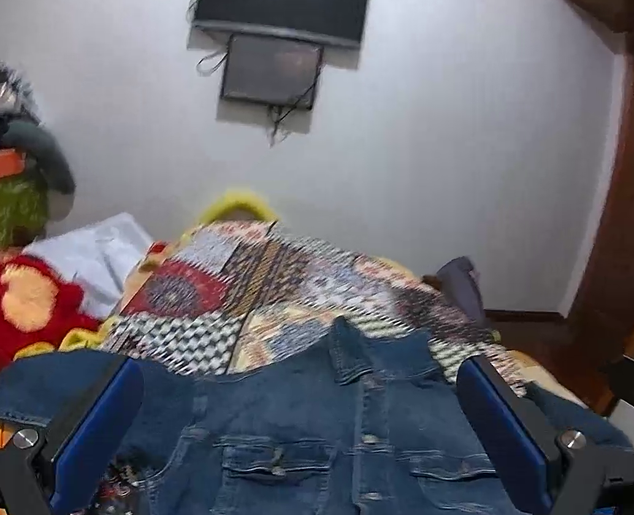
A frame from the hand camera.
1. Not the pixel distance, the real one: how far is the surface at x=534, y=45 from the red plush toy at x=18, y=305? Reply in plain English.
Estimated: 2.38 meters.
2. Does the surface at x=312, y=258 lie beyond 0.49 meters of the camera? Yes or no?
yes
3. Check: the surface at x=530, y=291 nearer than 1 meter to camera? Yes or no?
no
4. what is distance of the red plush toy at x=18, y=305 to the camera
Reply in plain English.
Close to 0.51 meters.
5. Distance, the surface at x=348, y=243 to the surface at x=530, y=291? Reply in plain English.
Best guess: 1.27 meters.
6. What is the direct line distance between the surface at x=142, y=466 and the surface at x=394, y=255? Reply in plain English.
Around 1.67 meters, point to point.
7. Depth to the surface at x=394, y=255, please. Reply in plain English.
It's 1.90 meters away.
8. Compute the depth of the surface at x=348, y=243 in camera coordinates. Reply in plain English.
I'd estimate 1.85 meters.
